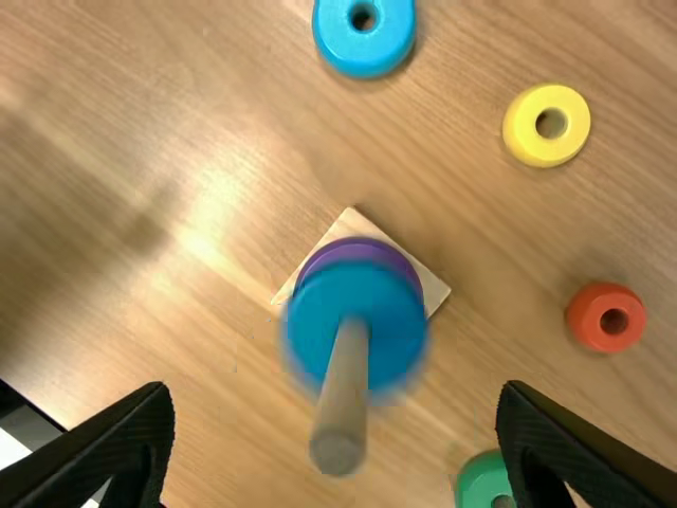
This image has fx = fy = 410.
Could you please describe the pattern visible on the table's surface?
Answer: Streaky wood grain
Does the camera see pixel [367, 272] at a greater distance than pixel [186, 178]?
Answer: No
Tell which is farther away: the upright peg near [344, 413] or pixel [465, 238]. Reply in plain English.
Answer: Pixel [465, 238] is farther.
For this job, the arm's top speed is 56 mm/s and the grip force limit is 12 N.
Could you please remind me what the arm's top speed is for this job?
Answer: 56 mm/s
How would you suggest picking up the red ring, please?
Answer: Grip its outer edge gently
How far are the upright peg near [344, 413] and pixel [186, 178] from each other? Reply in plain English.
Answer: Best guess: 0.223 metres.
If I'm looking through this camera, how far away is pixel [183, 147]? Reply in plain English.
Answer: Depth: 0.276 metres.
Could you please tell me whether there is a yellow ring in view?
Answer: Yes, there is a yellow ring in view.
